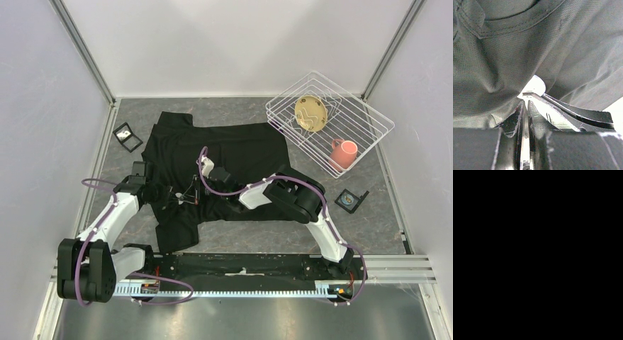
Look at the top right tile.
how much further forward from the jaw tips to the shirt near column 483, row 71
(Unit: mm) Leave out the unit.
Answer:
11
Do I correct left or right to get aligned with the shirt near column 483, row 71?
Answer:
left
